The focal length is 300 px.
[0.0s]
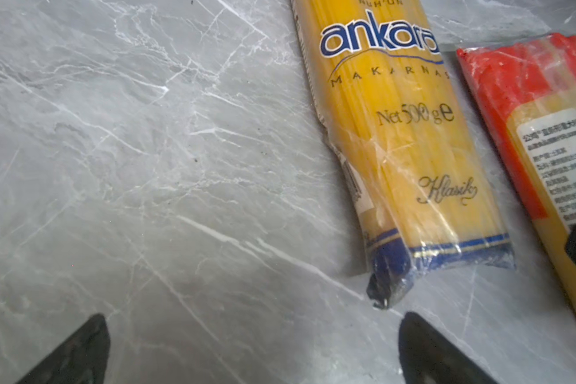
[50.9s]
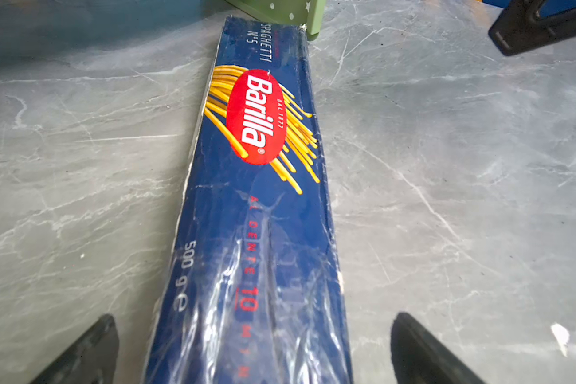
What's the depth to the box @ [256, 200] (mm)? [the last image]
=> Around 121 millimetres.
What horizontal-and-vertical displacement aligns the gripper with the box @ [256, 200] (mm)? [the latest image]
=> Move 1 millimetre right and 20 millimetres up.
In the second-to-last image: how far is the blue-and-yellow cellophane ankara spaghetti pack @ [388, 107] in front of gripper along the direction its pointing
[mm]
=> 77 millimetres ahead.
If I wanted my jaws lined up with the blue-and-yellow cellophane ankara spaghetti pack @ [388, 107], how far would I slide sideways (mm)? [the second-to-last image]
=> Approximately 66 millimetres right.
